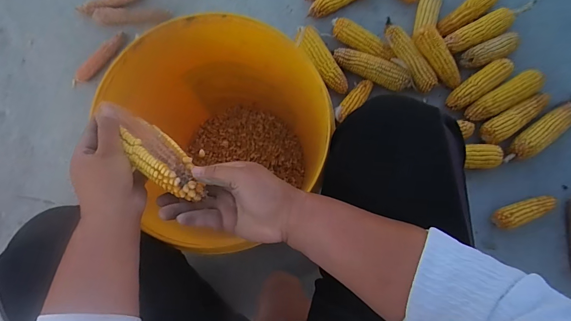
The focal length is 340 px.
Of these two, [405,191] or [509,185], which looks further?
[509,185]

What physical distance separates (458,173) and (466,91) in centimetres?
46.8

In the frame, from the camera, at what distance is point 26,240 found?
36.7 centimetres

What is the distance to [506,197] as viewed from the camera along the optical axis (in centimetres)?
68.7

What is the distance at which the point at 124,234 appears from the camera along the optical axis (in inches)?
12.79

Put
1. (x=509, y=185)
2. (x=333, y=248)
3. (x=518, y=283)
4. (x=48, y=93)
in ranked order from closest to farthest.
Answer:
(x=518, y=283), (x=333, y=248), (x=509, y=185), (x=48, y=93)

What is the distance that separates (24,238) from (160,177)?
0.17 meters

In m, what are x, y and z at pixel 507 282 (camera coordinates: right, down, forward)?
(0.166, 0.091, 0.256)

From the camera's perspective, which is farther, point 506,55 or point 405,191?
point 506,55

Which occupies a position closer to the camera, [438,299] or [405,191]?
[438,299]

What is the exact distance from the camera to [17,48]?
790 mm

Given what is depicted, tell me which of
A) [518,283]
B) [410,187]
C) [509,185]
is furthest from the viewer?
[509,185]

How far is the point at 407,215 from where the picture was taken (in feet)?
1.33

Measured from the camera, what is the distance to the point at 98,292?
0.30 m

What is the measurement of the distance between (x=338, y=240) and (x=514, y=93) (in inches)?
25.60

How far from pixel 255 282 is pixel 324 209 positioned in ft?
1.49

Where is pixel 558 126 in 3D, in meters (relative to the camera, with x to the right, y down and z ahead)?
(0.564, -0.071, 0.707)

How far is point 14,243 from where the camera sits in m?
0.36

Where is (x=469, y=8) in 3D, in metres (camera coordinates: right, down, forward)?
(0.418, -0.346, 0.776)

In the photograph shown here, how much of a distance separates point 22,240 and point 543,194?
0.85 meters

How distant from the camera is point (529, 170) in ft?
2.27

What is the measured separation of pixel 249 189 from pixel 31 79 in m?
0.74

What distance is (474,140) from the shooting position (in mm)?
734
